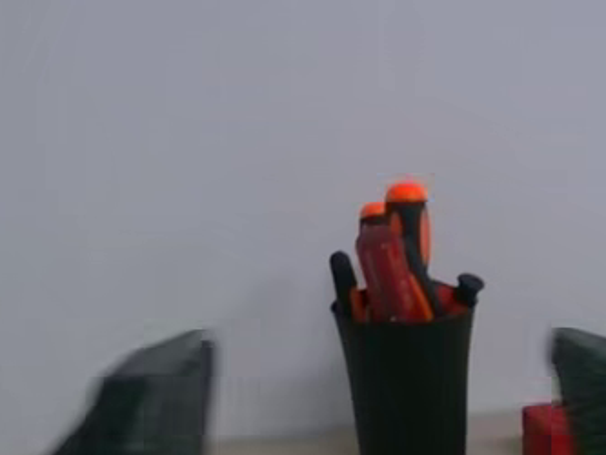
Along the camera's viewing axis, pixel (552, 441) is 0.421m out.
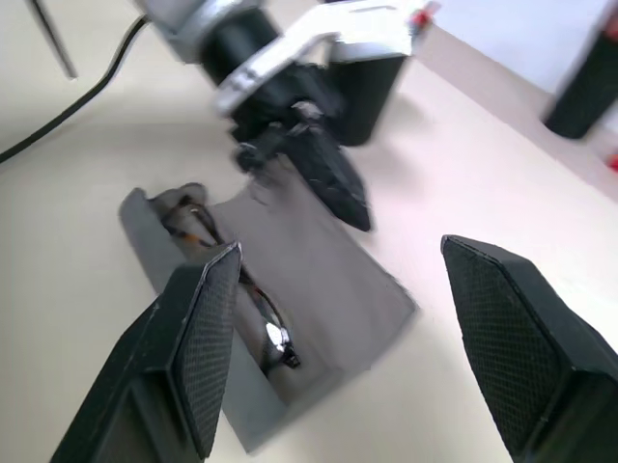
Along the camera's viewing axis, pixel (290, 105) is 0.212m out.
